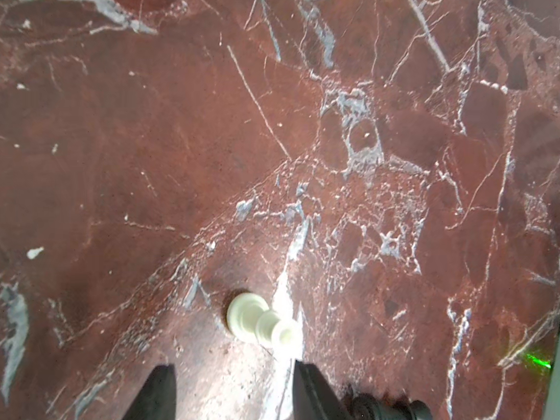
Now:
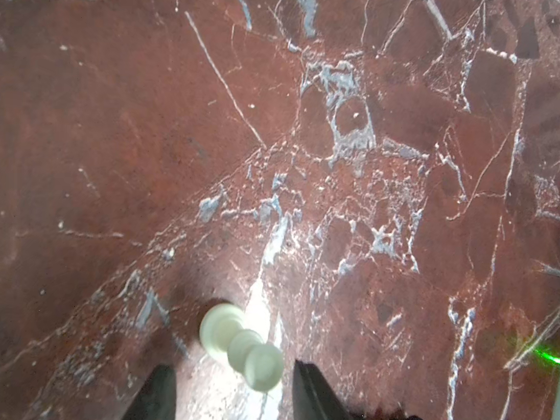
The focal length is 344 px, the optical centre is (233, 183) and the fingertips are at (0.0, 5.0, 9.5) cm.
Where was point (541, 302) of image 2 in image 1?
[531, 307]
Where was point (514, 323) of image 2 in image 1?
[506, 324]
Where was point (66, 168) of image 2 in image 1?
[131, 171]
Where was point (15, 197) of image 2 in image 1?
[92, 194]
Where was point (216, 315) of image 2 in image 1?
[241, 303]
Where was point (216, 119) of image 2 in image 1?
[251, 135]
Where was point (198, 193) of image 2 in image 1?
[235, 196]
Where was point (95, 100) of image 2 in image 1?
[155, 117]
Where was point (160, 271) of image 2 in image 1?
[204, 260]
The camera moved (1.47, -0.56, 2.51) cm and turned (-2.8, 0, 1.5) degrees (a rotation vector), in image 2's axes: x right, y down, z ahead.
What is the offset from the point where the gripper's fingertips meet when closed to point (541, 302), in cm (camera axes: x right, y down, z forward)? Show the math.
Same point in image 1: (531, 307)
Lens distortion: small
With the camera's turn undone = (531, 307) rotated by (2.8, 0, -1.5) degrees = (529, 281)
Parallax in y = 281 - 302 = -21 px
Pixels from centre = 281 - 183 = 98 px
Depth = (focal length · move down - pixels from centre · move ahead) / parallax = (344 · (-0.56) - 98 · 2.51) / (-21) = (-192.64 - 245.98) / (-21) = -438.62 / (-21) = 20.9 cm
Right of the camera ≈ 18.8 cm
Down from the camera ≈ 6.8 cm
From the fingertips = (right, down, depth) - fingertips = (18.8, 6.8, 20.9) - (0.0, 5.0, 9.5) = (18.8, 1.8, 11.4) cm
Between the fingers? no
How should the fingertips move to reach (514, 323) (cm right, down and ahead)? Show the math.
Same point in image 1: (506, 324)
Lens distortion: small
With the camera's turn undone = (506, 324) rotated by (2.8, 0, -1.5) degrees = (504, 298)
Parallax in y = 298 - 323 = -25 px
Pixels from centre = 298 - 183 = 115 px
Depth = (focal length · move down - pixels from centre · move ahead) / parallax = (344 · (-0.56) - 115 · 2.51) / (-25) = (-192.64 - 288.65) / (-25) = -481.29 / (-25) = 19.3 cm
Right of the camera ≈ 15.8 cm
Down from the camera ≈ 7.4 cm
From the fingertips = (right, down, depth) - fingertips = (15.8, 7.4, 19.3) - (0.0, 5.0, 9.5) = (15.8, 2.4, 9.8) cm
Between the fingers? no
